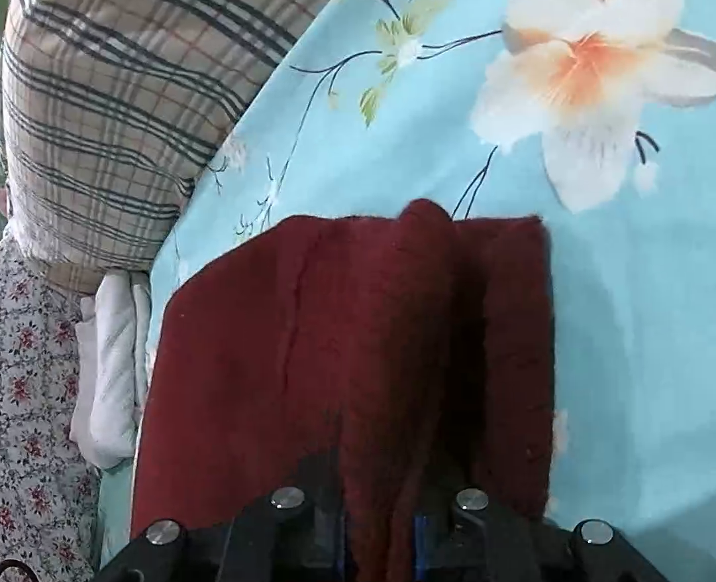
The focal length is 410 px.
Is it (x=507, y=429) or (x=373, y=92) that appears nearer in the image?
(x=507, y=429)

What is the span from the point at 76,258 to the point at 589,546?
75.4 centimetres

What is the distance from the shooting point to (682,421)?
0.208 feet

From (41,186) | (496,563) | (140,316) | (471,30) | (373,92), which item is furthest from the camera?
(140,316)

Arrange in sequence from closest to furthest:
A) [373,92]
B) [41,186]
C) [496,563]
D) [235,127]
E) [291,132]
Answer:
1. [496,563]
2. [373,92]
3. [291,132]
4. [235,127]
5. [41,186]

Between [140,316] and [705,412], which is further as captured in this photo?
[140,316]

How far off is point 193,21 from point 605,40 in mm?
300

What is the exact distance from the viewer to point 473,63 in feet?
0.49

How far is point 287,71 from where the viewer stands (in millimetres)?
275

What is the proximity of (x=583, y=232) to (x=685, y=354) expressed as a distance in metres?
0.04

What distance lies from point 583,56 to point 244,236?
0.28m

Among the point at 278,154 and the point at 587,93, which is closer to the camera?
the point at 587,93

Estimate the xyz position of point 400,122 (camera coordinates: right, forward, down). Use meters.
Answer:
(0.020, 0.188, -0.083)

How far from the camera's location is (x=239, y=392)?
0.568 ft

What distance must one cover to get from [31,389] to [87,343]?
0.17 meters

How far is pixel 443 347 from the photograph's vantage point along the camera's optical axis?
0.11m

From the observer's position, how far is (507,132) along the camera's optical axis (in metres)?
0.13

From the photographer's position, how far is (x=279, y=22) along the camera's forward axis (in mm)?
263

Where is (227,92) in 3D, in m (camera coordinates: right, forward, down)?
(-0.118, 0.321, -0.179)

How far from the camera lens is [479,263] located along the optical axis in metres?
0.12

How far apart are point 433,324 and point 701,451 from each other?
0.248 ft

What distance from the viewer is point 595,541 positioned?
0.06 m

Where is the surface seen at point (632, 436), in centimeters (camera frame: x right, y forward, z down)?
(6.3, 7.3, 3.3)
